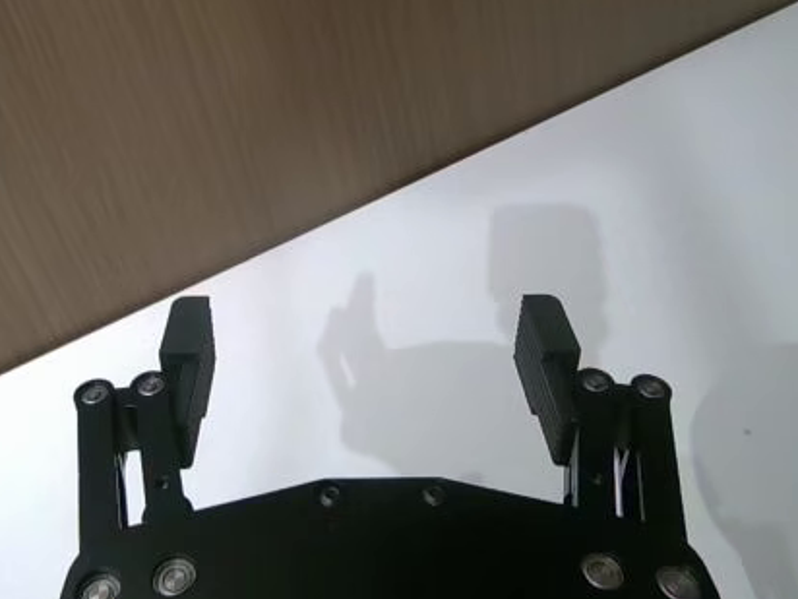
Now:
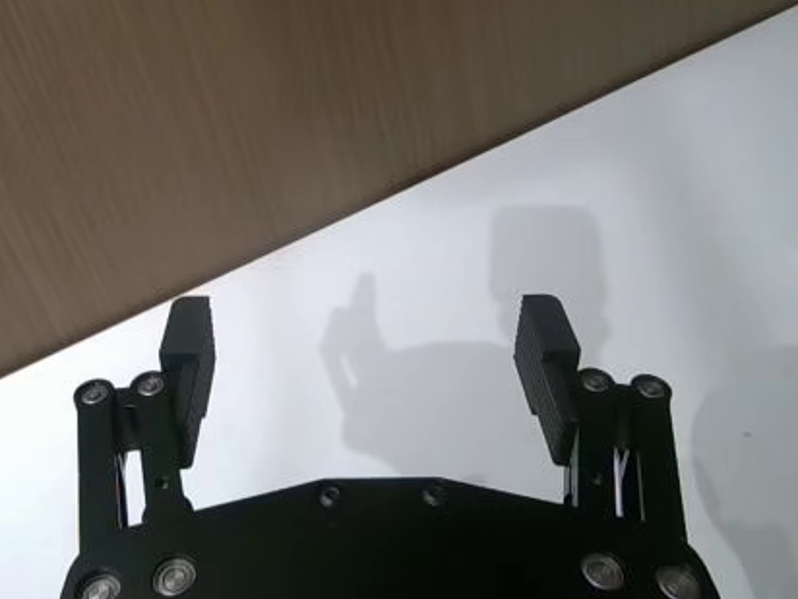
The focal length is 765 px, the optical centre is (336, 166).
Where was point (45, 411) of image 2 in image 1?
[44, 409]
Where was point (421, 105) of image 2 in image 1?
[420, 102]
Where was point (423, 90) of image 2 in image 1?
[422, 87]
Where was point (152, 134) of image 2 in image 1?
[150, 132]
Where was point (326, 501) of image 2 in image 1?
on the gripper
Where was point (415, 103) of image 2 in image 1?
[414, 100]
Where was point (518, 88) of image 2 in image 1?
[517, 85]
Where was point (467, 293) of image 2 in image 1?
[466, 291]
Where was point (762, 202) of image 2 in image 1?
[762, 200]
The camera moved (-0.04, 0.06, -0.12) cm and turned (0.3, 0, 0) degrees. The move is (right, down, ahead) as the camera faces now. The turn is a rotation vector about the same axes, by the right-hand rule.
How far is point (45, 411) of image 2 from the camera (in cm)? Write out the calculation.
In image 1: (44, 409)
Lens distortion: small
With the camera's turn undone = (44, 409) rotated by (-0.3, 0, 0) degrees = (44, 413)
Shift in y = 413 − 411 = 2 px, too small to triangulate
Estimated depth ≈ 34.2 cm
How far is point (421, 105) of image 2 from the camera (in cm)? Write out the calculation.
In image 1: (420, 102)
Lens distortion: small
With the camera's turn undone = (420, 102) rotated by (-0.3, 0, 0) degrees = (420, 106)
Shift in x = 420 − 421 = -1 px, too small to triangulate
Estimated depth ≈ 42.5 cm
